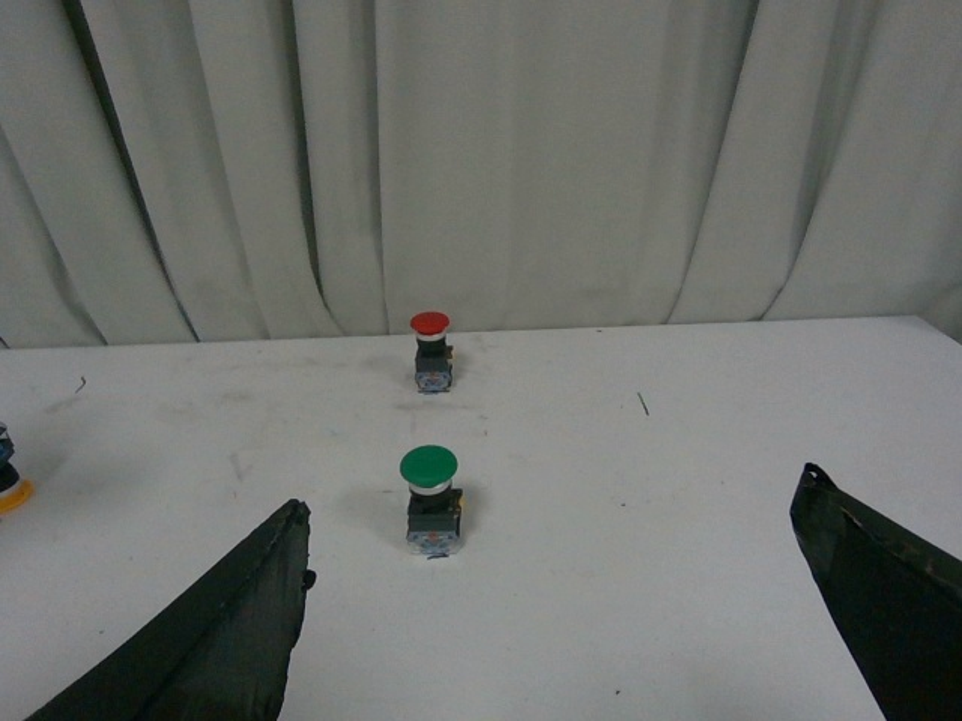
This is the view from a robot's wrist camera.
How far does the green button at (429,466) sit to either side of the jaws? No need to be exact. 0.04 m left
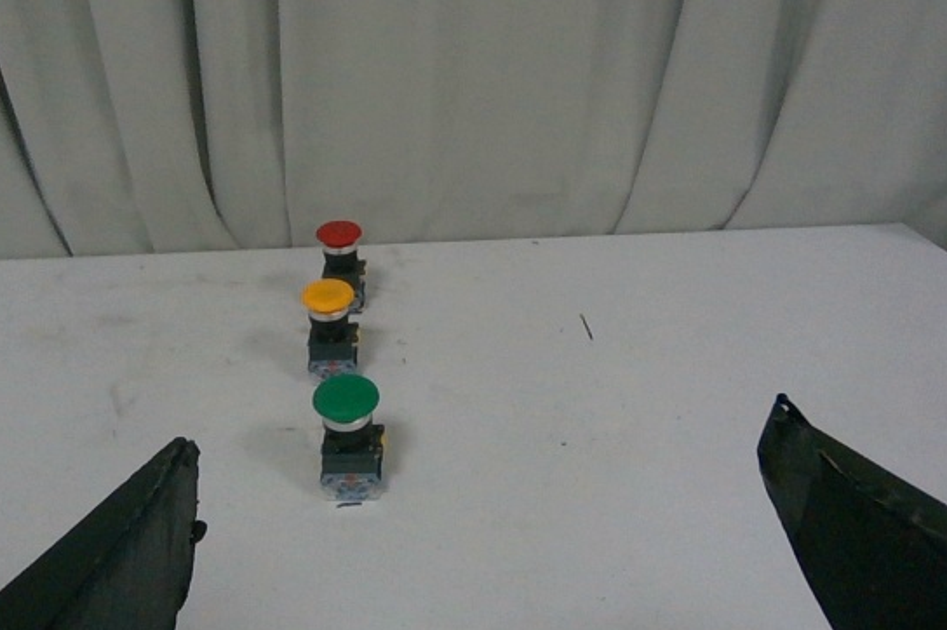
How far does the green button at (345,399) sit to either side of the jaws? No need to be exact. 0.04 m left
